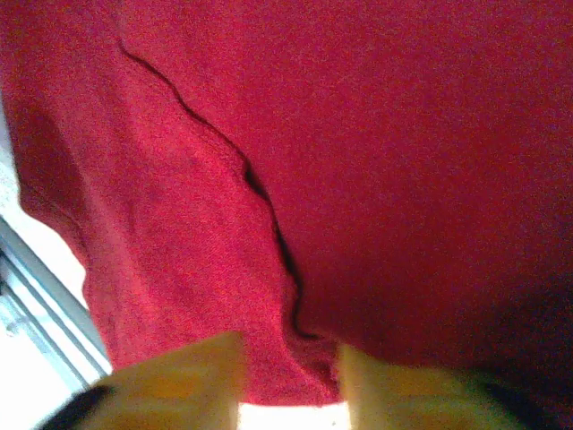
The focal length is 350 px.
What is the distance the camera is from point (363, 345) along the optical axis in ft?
0.264

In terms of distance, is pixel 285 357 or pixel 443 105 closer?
pixel 443 105

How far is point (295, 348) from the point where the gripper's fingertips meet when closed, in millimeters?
8

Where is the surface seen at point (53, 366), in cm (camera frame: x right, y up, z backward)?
(-17.9, -11.3, -26.5)

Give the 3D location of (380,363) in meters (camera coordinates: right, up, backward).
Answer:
(0.019, -0.030, -0.072)

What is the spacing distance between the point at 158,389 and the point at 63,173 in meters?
0.135

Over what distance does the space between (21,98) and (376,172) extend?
166 mm

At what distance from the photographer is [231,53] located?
8.4 cm

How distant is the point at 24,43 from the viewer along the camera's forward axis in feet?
0.469

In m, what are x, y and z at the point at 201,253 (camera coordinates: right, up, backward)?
(-0.029, -0.011, -0.116)

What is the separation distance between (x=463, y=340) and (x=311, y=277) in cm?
3.8

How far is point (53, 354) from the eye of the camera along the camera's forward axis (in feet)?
0.856

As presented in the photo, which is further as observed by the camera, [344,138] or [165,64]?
[165,64]

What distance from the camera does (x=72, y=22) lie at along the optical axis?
0.124 m

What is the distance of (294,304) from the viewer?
0.098 metres

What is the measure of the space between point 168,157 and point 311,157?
0.172 feet

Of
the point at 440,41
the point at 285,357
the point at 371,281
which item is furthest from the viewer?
the point at 285,357

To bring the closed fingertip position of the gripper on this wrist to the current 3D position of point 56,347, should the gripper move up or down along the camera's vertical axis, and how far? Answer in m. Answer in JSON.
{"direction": "down", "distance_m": 0.061}

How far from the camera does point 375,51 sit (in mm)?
66

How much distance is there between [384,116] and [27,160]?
17.5 cm

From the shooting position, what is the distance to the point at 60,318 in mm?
242

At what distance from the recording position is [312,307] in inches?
3.70

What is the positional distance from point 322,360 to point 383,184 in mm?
55

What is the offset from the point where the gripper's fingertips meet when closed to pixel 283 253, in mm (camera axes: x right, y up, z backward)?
(-3, 25, -4)

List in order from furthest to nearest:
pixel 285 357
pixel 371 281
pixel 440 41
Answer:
pixel 285 357
pixel 371 281
pixel 440 41

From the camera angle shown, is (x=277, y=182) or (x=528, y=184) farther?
(x=277, y=182)

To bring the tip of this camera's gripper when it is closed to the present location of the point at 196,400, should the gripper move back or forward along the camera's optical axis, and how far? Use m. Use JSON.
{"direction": "back", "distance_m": 0.033}
